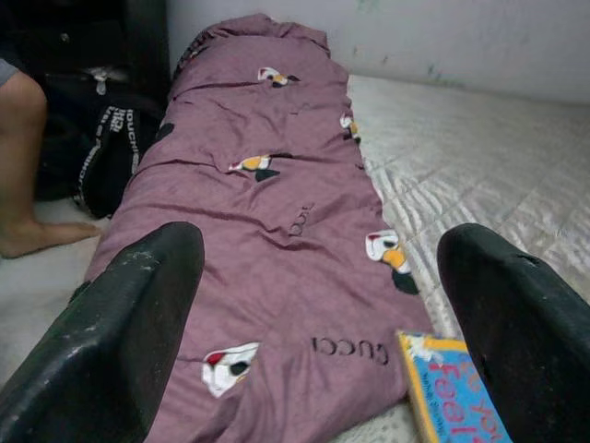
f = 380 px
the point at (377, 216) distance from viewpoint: 64.7 centimeters
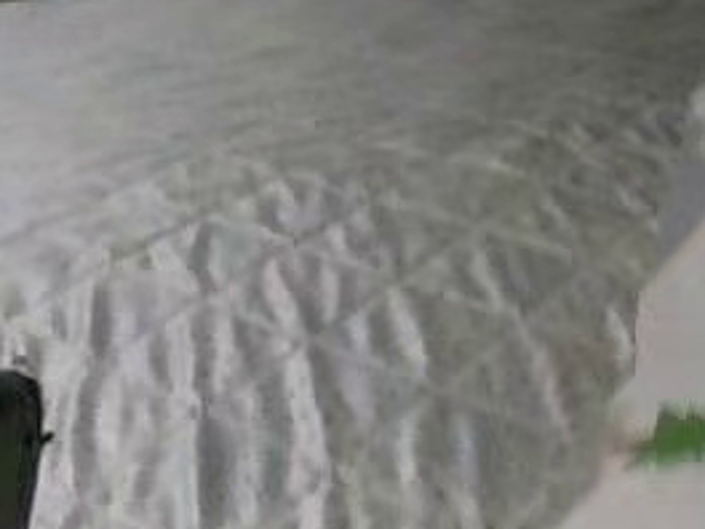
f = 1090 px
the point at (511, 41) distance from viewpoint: 114.1 centimeters
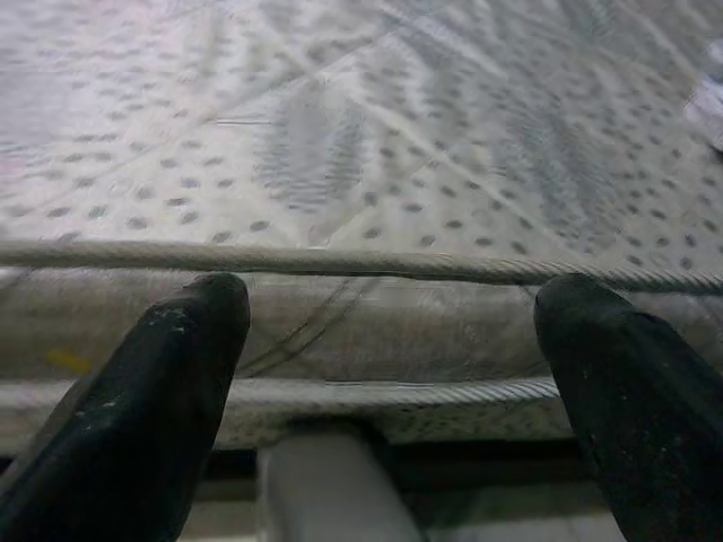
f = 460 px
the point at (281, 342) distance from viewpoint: 21.1 centimeters
